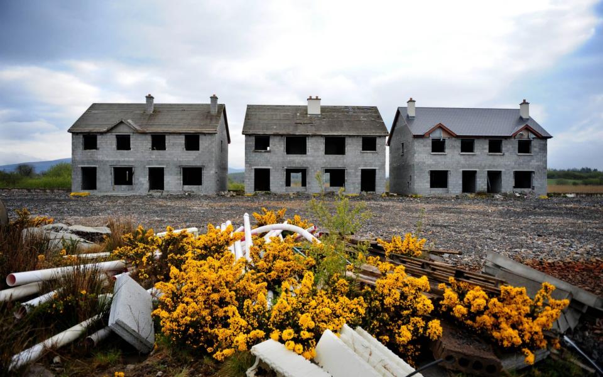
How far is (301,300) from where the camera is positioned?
9.72 ft

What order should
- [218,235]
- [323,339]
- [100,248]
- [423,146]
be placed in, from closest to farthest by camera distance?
[323,339] < [218,235] < [100,248] < [423,146]

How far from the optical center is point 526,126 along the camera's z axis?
28.1 m

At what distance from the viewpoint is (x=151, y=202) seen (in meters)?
18.7

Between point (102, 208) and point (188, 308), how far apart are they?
1467cm

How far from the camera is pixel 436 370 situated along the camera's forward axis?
2777mm

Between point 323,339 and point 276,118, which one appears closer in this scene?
point 323,339

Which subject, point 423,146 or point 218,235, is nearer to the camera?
point 218,235

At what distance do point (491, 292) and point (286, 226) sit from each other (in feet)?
10.9

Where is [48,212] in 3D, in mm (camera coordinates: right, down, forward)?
(-10419, 971, 13312)

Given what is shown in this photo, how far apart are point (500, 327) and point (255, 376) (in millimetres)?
2097

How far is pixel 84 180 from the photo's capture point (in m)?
28.0

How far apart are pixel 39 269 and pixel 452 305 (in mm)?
4738

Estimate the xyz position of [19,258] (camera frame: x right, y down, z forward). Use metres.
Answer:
(-3.55, 0.88, 4.07)

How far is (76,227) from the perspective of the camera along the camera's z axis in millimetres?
7344

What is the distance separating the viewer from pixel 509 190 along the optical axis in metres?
28.1

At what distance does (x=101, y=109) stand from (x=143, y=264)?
101 ft

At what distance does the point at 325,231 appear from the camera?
797 centimetres

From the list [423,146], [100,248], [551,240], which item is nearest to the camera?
[100,248]

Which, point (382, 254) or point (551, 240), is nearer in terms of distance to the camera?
point (382, 254)

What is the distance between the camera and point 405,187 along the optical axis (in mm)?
30312

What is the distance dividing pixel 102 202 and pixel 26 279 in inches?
671

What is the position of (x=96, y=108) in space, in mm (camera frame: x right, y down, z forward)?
(-18630, -7275, 29344)
